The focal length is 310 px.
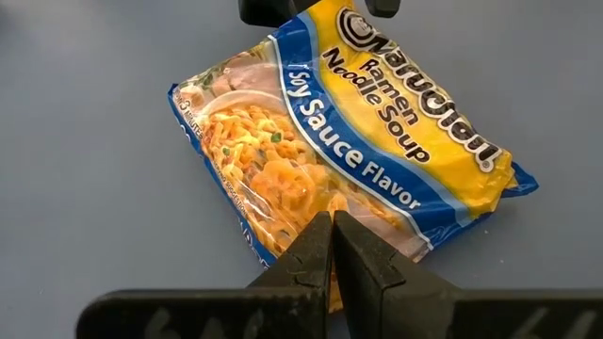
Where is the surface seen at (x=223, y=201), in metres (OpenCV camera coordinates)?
(-0.035, 0.013, 0.134)

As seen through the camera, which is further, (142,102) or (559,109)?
(142,102)

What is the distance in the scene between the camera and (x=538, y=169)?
13.0 cm

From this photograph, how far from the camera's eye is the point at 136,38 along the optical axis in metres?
0.210

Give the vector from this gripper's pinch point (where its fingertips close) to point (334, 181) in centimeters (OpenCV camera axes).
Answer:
(0.1, -1.6, 0.3)

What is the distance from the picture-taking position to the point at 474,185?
109 millimetres

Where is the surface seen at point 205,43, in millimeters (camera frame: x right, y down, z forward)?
(-65, -85, 200)

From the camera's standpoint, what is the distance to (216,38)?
202mm

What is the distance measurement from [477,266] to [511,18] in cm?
16.6

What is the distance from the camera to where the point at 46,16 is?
0.776 feet

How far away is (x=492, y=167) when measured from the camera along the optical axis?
11.0cm

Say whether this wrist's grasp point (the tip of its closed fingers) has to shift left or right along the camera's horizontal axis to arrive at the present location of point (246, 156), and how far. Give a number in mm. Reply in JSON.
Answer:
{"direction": "left", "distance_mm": 33}

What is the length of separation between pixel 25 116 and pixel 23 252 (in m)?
0.092

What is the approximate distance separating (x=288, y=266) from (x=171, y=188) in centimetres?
9.3

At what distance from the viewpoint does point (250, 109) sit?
0.418 ft

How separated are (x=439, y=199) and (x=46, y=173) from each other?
0.591 feet

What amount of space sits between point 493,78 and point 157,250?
0.601 feet

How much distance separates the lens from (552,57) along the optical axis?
0.541 ft

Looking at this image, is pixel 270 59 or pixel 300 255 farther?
pixel 270 59

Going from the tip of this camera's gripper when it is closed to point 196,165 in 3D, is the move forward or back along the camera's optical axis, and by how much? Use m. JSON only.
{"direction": "forward", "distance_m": 0.036}

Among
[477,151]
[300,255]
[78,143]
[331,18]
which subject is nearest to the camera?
[300,255]

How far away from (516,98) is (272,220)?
13.7 cm

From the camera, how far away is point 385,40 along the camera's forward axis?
0.446 feet

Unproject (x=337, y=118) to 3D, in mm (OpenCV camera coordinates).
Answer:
(13, -21, 120)

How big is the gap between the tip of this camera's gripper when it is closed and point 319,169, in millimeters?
21

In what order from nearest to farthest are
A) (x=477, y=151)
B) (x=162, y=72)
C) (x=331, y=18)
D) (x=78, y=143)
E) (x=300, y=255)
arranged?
(x=300, y=255) → (x=477, y=151) → (x=331, y=18) → (x=78, y=143) → (x=162, y=72)

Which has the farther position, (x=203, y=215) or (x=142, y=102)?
(x=142, y=102)
